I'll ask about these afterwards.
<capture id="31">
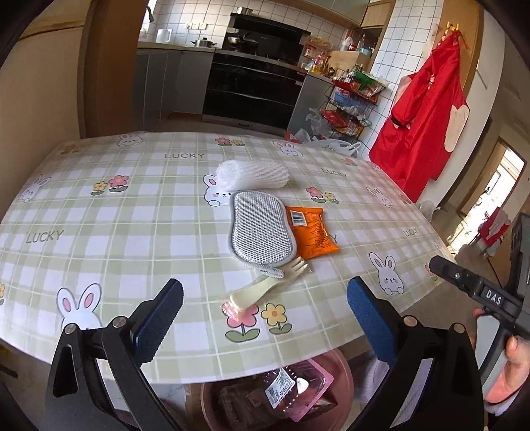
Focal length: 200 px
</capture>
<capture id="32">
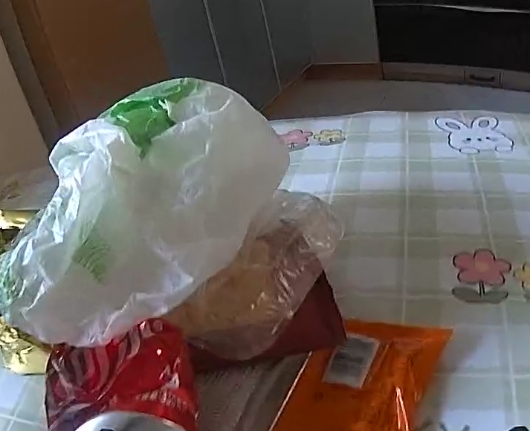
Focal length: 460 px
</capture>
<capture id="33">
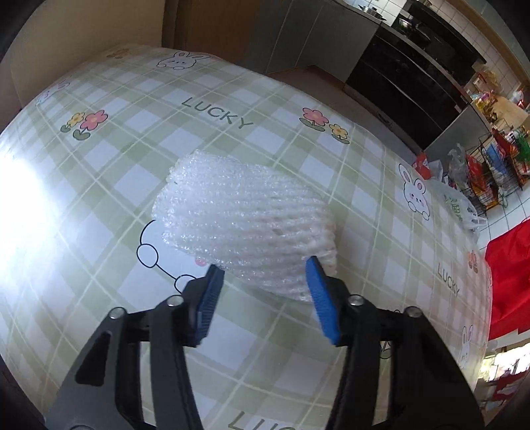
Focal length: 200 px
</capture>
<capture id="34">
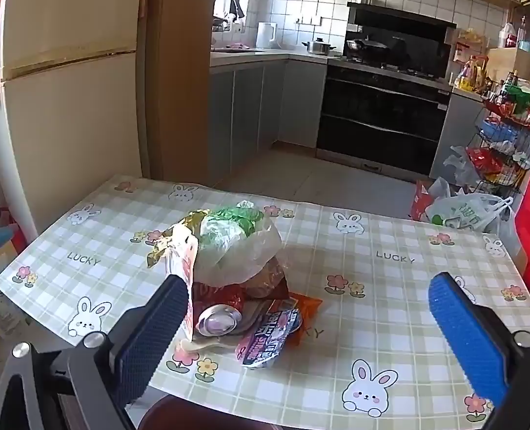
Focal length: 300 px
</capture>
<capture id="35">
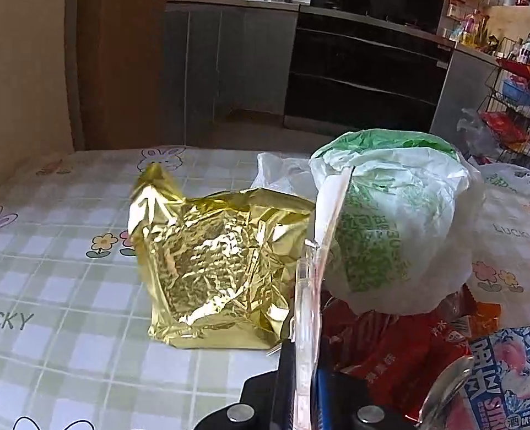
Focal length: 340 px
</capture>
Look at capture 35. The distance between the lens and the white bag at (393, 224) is 6 inches.
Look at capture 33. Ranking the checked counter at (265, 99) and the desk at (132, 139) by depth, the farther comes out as the checked counter.
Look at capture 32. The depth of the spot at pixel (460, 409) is 8 inches.
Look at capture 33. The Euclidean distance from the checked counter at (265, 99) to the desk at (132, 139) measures 7 inches.
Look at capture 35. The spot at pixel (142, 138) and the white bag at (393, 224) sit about 35 inches from each other.
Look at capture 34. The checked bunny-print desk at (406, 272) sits 23 inches from the camera.
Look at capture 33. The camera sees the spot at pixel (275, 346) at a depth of 5 inches.
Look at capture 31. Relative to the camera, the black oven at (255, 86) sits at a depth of 66 inches.
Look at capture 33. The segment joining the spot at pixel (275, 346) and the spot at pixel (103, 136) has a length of 10 inches.
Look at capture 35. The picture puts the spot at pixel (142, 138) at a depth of 36 inches.
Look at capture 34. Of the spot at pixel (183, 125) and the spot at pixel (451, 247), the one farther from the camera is the spot at pixel (183, 125).
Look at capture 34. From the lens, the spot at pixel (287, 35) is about 96 inches away.
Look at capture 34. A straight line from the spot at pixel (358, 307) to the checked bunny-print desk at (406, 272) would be 6 inches long.
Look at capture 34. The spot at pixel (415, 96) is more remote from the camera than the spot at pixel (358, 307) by 49 inches.
